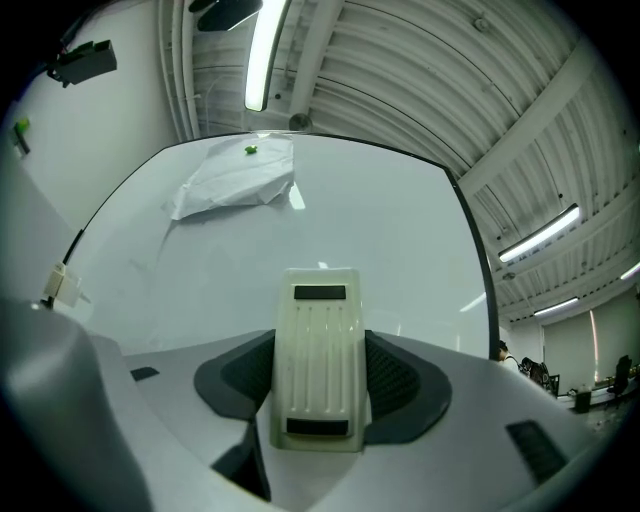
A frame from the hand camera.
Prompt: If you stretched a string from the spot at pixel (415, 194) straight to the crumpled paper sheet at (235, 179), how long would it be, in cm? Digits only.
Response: 29.0

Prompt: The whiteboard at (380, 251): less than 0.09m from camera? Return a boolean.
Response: False

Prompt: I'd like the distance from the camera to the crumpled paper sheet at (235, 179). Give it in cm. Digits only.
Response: 21.0

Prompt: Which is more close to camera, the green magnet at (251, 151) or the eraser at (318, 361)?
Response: eraser

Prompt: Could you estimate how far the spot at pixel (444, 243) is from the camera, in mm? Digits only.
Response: 160

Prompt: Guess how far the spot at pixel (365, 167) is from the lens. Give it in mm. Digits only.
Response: 247

